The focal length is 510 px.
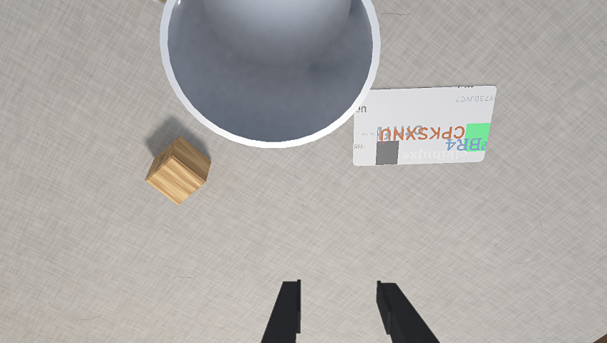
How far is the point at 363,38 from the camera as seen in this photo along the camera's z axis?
0.23m

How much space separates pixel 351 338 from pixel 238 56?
10.27 inches

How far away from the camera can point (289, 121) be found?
0.782 ft

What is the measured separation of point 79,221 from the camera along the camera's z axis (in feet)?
1.18

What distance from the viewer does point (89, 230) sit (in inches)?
14.36

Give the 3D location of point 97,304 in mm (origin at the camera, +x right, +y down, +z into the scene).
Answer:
(-163, 106, 405)

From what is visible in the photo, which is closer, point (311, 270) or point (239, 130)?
point (239, 130)

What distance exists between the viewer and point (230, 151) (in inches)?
13.04

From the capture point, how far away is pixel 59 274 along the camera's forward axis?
38.7cm

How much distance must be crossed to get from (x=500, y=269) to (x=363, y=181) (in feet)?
0.45

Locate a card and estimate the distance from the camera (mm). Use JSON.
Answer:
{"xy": [423, 125], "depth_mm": 322}

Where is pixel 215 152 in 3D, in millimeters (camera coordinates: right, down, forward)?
(-57, -12, 332)

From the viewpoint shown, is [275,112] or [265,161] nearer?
[275,112]

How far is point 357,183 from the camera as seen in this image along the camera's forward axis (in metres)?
0.35

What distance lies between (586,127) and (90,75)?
1.010 feet

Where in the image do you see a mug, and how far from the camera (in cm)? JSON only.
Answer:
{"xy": [270, 65], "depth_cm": 29.6}

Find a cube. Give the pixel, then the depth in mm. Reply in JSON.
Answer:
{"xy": [178, 171], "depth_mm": 308}

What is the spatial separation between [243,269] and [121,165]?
0.12 meters

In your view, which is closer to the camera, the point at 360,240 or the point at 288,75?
the point at 288,75

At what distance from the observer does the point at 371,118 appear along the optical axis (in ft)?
1.05
